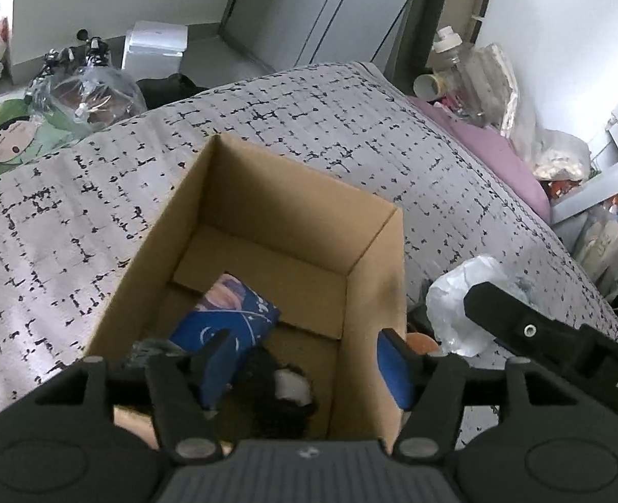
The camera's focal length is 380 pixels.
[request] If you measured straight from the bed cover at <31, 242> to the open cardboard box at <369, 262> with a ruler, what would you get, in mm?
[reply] 276 mm
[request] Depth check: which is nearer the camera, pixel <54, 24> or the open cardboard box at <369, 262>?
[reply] The open cardboard box at <369, 262>
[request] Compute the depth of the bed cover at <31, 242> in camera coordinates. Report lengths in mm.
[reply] 243 mm
